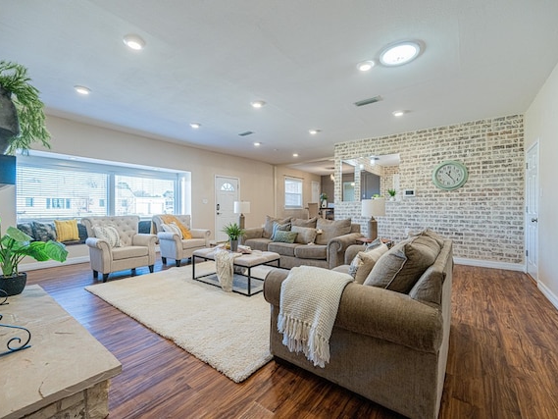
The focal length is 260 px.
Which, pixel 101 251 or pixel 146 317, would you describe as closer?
pixel 146 317

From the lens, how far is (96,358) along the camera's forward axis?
1363mm

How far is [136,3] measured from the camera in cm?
195

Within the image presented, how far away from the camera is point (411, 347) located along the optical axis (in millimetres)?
1277

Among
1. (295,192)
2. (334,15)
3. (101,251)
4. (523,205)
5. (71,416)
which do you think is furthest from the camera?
(295,192)

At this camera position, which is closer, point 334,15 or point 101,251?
point 334,15

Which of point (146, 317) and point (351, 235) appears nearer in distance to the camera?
point (146, 317)

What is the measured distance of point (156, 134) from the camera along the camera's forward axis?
217 inches

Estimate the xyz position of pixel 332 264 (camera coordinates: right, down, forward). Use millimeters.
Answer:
(788, 805, 3861)

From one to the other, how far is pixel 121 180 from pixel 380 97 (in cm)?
567

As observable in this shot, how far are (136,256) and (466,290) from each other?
4670 mm

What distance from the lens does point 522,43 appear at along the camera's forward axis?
97.1 inches

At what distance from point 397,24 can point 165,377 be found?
3153 millimetres

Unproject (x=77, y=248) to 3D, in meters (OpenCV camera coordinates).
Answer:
(-3.88, 0.76, 5.05)

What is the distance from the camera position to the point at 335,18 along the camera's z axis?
83.0 inches

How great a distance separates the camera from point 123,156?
210 inches

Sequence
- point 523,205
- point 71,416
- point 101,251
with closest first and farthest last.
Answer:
1. point 71,416
2. point 101,251
3. point 523,205

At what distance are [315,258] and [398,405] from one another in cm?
278

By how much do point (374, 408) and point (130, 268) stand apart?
12.4 ft

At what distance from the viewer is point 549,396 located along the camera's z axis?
154 centimetres

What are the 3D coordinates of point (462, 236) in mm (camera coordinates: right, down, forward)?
(3411, 511, 4916)

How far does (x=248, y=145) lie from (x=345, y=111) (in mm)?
2941

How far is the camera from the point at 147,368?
5.83 feet
